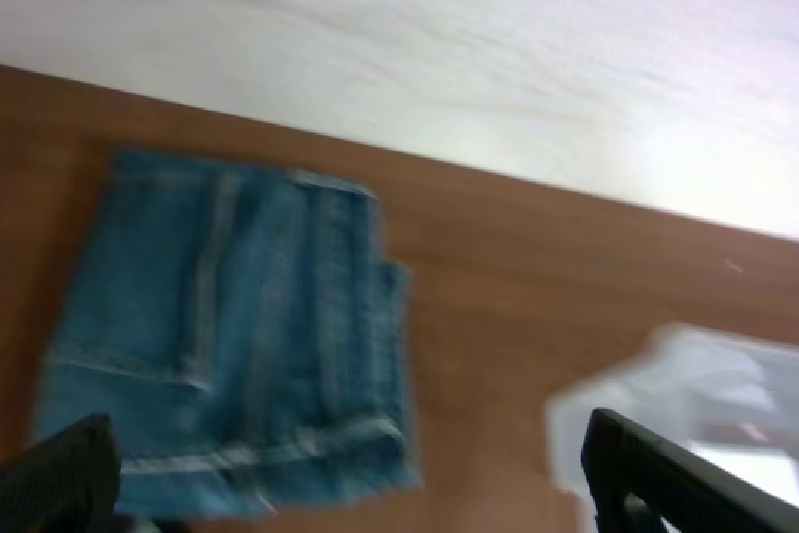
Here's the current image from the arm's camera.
The distance separating the garment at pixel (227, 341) from the fingertips is 0.211 m.
